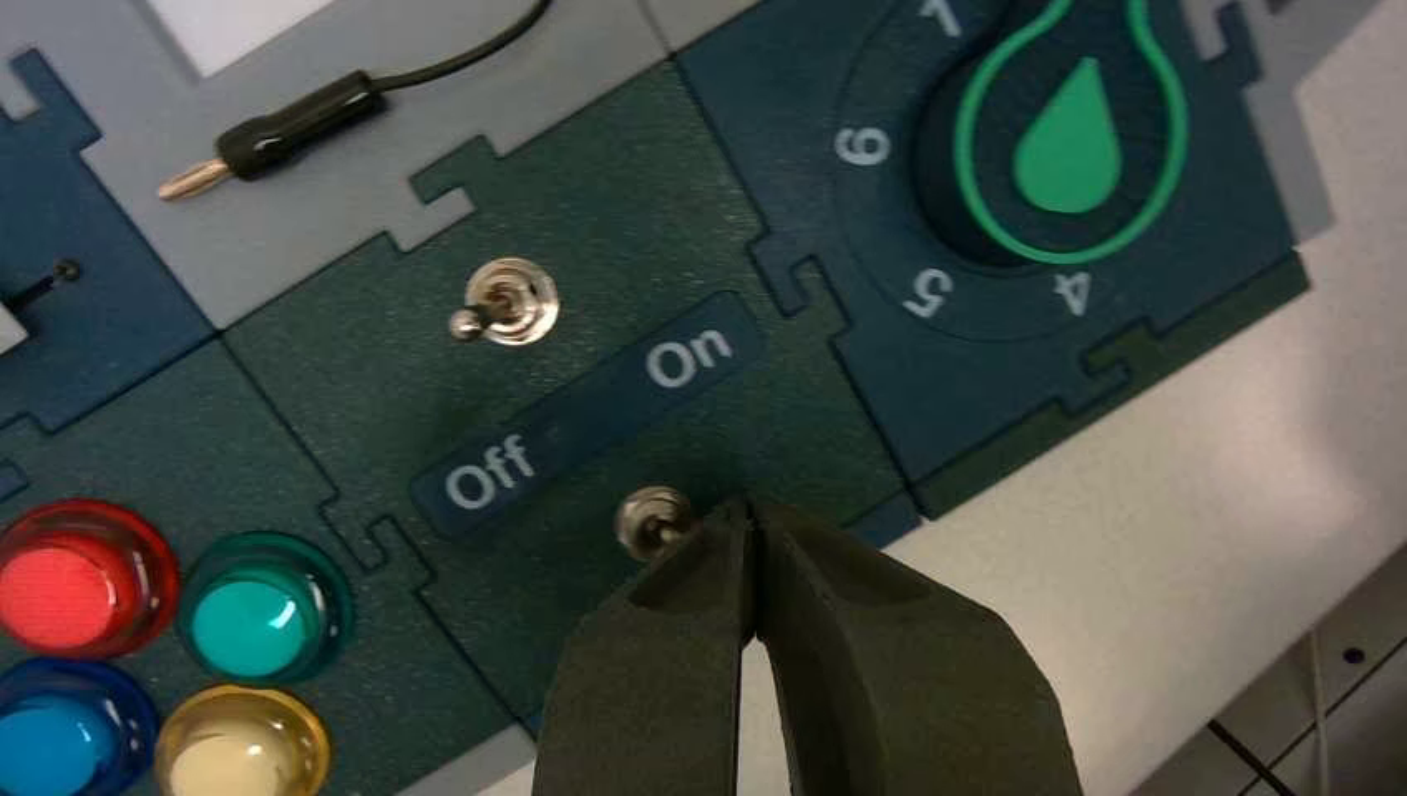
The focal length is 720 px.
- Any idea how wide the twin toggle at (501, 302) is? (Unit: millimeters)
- Approximately 17 millimeters.
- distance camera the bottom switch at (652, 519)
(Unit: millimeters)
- Approximately 145 millimeters.
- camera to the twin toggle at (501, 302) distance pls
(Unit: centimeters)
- I'd estimate 13.3 centimeters.
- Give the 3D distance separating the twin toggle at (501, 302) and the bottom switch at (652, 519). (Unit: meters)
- The distance is about 0.051 meters.
